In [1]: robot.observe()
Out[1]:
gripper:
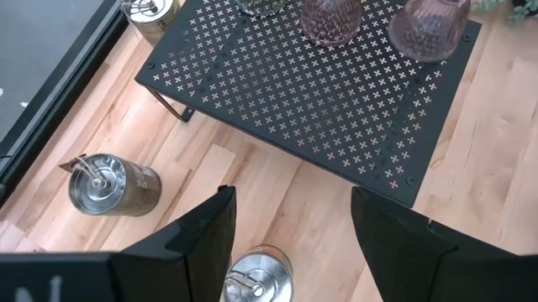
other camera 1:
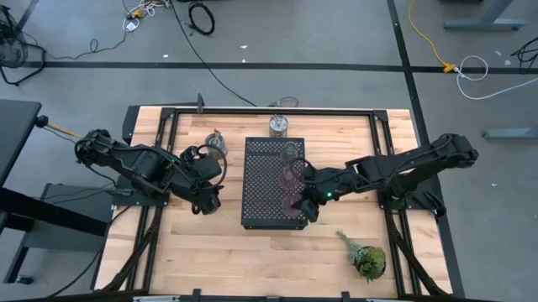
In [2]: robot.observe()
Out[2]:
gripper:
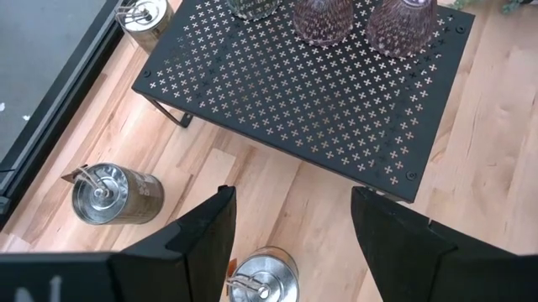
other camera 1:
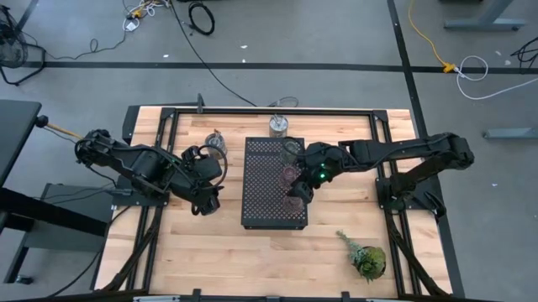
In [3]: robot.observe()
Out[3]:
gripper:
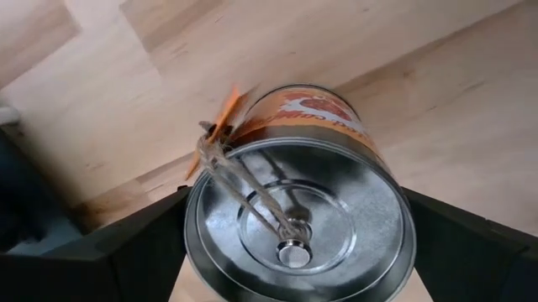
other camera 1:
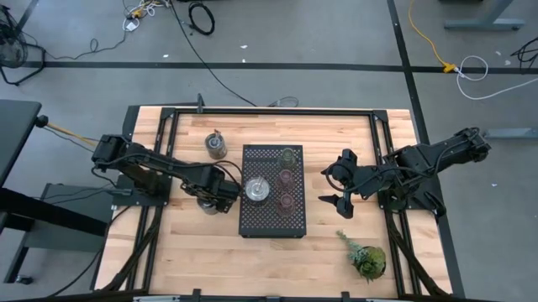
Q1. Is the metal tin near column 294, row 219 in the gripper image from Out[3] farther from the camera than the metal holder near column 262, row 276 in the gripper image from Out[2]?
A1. nope

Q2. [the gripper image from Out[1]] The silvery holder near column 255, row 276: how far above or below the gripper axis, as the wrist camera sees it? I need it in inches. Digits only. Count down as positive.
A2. 6.5

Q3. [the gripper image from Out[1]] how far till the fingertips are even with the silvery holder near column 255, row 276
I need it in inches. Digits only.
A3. 5.1

